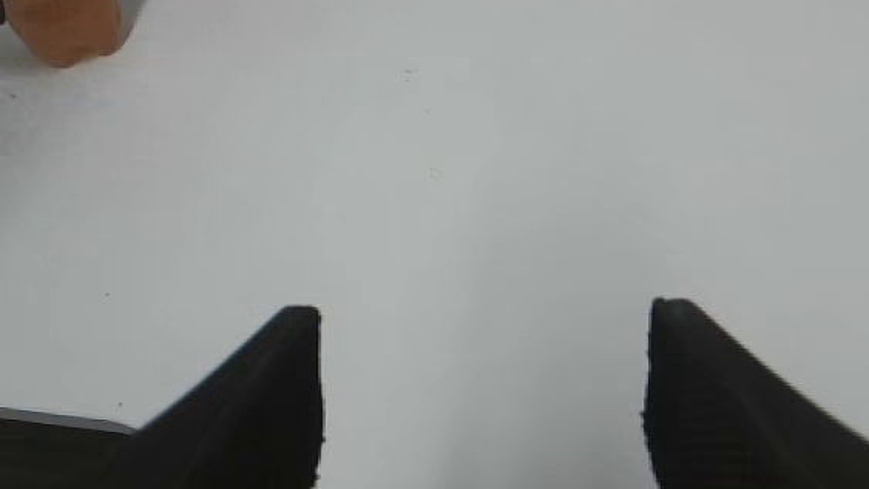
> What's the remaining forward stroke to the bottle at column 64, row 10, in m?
roughly 0.352 m
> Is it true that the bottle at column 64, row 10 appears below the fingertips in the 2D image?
no
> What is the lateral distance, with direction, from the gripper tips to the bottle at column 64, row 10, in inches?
left by 9.4 in
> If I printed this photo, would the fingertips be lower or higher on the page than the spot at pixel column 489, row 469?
higher
